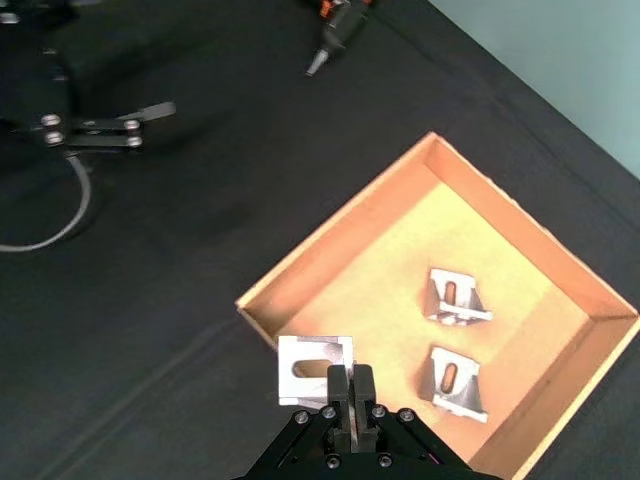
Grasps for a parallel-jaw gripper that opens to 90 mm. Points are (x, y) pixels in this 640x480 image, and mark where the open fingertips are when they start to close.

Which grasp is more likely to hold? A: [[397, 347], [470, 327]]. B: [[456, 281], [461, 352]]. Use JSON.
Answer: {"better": "B", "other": "finger_hits_object"}

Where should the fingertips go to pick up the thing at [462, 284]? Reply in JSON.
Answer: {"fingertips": [[416, 284], [491, 305]]}

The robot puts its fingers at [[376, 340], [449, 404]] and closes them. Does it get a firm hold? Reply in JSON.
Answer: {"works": false, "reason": "finger_hits_object"}

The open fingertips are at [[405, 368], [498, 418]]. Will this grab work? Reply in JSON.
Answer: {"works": true}

